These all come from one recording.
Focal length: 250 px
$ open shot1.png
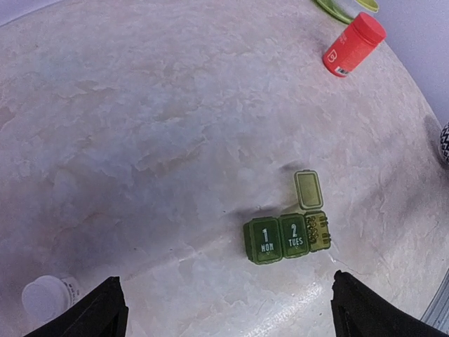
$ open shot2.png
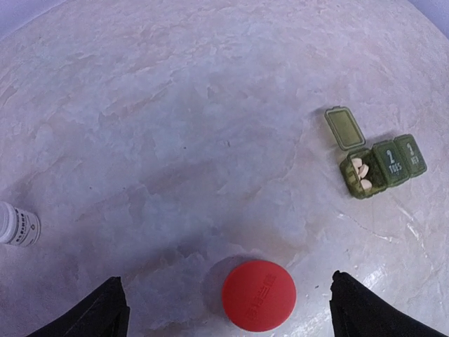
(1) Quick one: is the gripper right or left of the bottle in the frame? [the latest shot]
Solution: Right
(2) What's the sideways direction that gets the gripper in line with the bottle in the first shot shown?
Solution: Right
